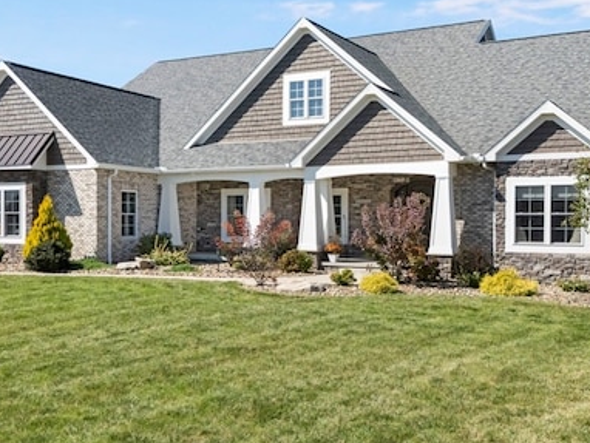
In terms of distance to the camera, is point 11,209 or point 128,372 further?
point 11,209

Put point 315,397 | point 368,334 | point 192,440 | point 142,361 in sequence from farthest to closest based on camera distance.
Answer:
point 368,334, point 142,361, point 315,397, point 192,440

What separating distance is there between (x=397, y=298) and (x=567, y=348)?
4.95 metres

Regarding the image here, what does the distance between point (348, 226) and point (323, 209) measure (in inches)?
135

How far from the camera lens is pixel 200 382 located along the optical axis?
335 inches

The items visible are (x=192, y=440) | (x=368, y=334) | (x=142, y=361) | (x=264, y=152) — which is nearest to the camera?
(x=192, y=440)

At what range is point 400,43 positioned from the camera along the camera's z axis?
27366 mm

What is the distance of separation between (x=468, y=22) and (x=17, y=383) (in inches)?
899

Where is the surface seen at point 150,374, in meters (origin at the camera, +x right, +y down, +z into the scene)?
(-1.77, 1.87, 8.83)

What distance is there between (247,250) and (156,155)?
25.1ft

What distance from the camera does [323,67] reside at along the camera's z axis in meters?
23.7

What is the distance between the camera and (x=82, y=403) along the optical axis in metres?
7.64

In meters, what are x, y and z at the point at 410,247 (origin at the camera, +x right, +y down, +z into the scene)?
(2.80, 0.64, 17.60)

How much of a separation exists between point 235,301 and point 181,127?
13.9 meters

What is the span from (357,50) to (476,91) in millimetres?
4393

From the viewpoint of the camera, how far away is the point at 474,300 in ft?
50.4

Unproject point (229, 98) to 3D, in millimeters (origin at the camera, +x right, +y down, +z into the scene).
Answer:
(-2316, -4355, 25524)

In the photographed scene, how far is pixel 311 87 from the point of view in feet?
78.2

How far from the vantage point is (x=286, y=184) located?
25.3 meters

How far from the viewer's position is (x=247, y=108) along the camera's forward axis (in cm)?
2471

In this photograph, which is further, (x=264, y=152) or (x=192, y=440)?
(x=264, y=152)

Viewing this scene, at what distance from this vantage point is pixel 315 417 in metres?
7.33

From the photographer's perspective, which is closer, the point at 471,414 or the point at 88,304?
the point at 471,414
